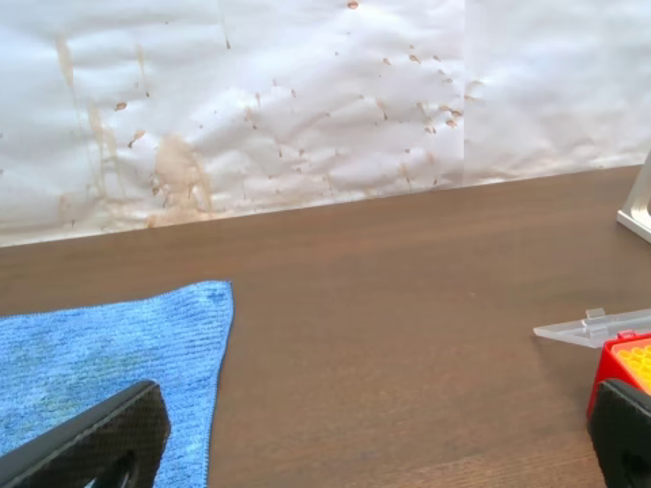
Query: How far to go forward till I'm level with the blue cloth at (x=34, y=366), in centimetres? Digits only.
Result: 18.6
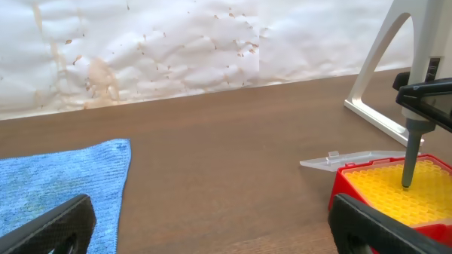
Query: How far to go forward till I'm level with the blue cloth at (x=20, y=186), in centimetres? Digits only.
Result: 18.6
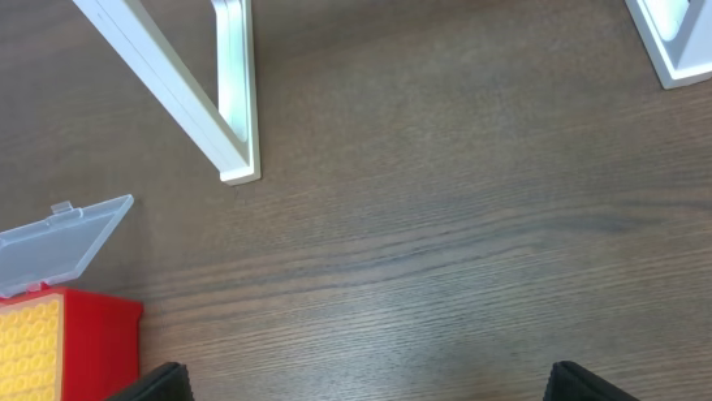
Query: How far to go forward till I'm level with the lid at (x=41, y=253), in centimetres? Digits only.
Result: 19.5
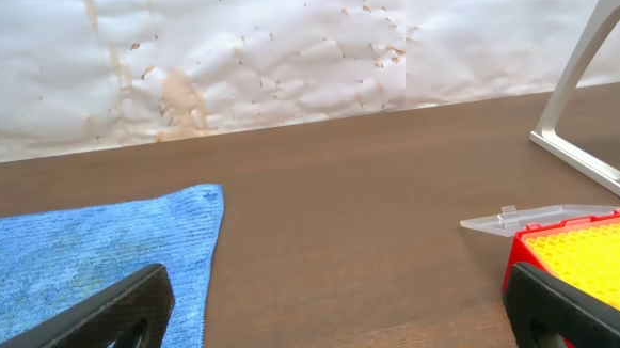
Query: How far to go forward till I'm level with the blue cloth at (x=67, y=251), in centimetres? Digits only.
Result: 18.7
